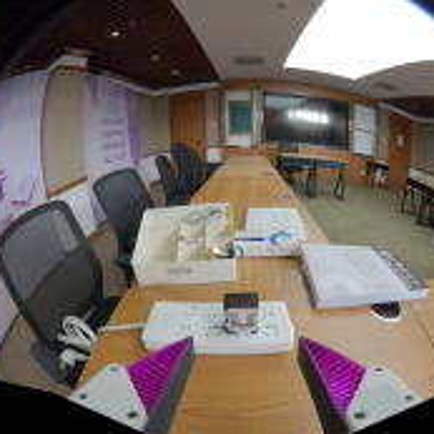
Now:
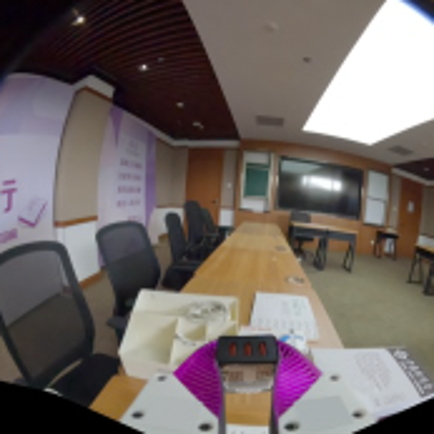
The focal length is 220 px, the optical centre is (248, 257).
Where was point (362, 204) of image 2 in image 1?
[350, 135]
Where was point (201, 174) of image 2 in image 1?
[184, 117]
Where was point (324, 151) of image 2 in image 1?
[308, 86]
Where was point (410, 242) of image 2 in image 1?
[401, 173]
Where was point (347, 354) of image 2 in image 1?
[333, 249]
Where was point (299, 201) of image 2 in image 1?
[286, 134]
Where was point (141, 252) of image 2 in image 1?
[136, 198]
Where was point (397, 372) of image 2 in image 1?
[383, 266]
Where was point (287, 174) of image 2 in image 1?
[271, 109]
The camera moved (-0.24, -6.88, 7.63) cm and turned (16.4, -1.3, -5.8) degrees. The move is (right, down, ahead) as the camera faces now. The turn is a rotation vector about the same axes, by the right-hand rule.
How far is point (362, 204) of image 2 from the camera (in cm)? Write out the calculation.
In image 1: (350, 135)
Lens distortion: too large to triangulate
Depth ≈ 520.8 cm
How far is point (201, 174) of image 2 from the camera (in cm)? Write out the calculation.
In image 1: (184, 117)
Lens distortion: too large to triangulate
Depth ≈ 524.1 cm
